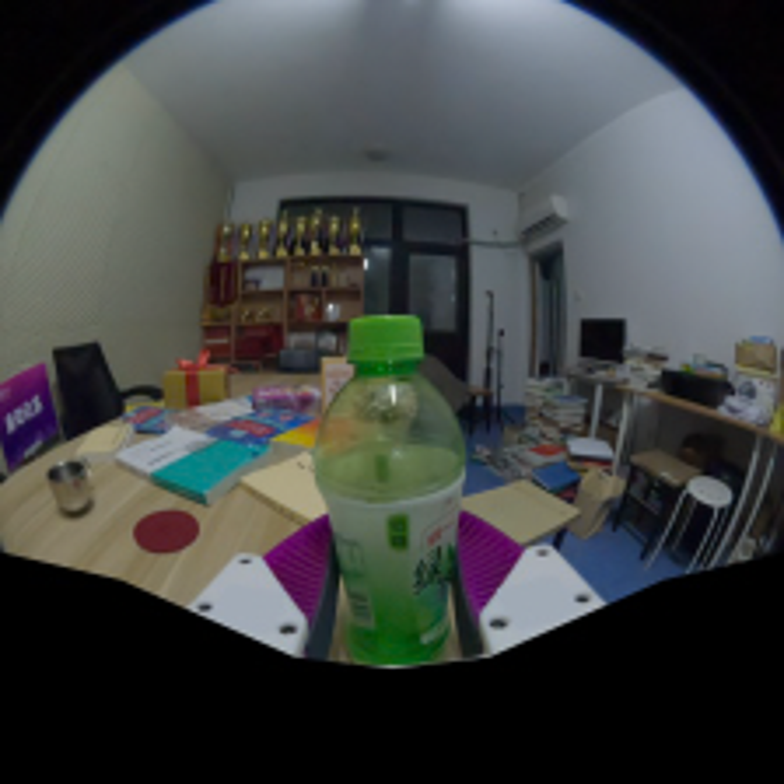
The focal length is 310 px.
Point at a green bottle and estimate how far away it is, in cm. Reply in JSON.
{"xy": [390, 491], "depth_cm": 8.9}
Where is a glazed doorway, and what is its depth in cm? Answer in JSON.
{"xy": [428, 274], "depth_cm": 330.4}
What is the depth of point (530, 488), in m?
0.968
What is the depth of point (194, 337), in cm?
259.2
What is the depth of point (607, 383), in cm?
168.9
